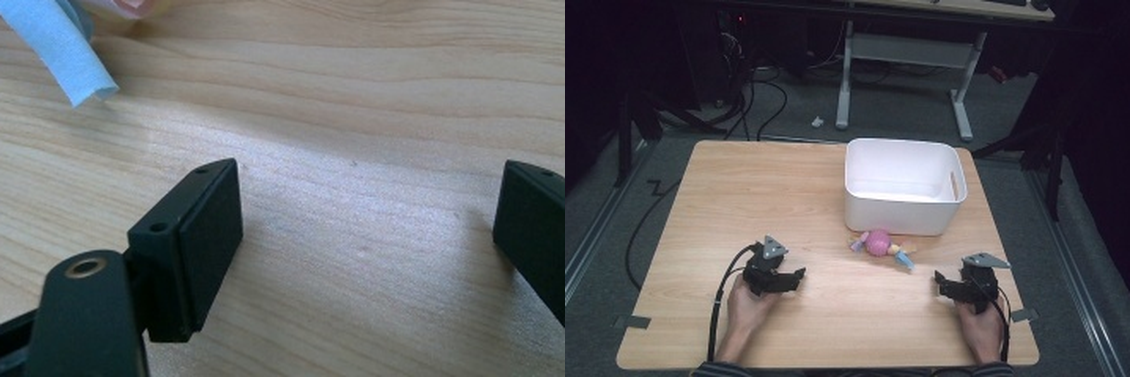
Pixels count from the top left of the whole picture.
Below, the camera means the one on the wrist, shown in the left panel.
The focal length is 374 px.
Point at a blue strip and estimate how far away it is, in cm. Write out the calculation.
Position in the image: (54, 38)
Opposite edges: (32, 47), (67, 18)
Apparent size = √((67 - 32)² + (47 - 18)²) = 45 px
True size ≈ 1.3 cm
Depth = focal length × true size / apparent size = 374 × 1.3 / 45 = 10.8 cm
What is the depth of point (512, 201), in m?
0.084
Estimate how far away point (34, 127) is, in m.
0.120
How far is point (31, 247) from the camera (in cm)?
10.1
